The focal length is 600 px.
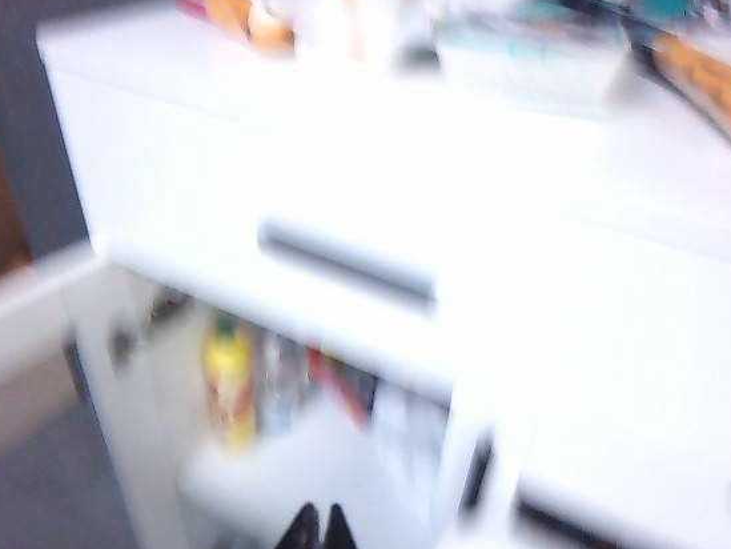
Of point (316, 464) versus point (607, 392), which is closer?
point (607, 392)

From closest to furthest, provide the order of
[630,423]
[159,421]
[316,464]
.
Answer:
[630,423] < [159,421] < [316,464]

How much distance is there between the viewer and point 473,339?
16.85 inches

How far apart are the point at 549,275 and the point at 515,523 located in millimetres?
255

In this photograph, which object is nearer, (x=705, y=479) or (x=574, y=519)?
(x=705, y=479)

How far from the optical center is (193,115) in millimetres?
460

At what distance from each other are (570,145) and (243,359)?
54.3cm

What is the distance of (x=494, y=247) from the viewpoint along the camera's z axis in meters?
0.379

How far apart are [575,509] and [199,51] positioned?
46.7 centimetres

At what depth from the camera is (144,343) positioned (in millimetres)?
685

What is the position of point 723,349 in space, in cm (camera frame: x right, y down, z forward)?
(20.0, 4.2, 33.6)

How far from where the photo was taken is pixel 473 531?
542mm

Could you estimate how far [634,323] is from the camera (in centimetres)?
35.6

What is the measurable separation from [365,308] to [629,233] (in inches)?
8.10

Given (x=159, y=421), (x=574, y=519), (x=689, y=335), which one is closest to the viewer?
(x=689, y=335)

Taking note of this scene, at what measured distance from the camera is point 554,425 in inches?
16.99

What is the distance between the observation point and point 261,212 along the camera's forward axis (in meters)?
0.475

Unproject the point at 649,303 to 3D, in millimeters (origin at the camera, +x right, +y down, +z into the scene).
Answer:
(162, 16, 345)

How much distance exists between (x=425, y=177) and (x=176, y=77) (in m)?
0.207

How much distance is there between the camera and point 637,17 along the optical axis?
0.542m

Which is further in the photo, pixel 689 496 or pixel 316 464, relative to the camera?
pixel 316 464

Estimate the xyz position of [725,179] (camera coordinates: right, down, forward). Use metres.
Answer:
(0.203, -0.054, 0.342)

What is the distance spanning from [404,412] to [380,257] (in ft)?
1.949
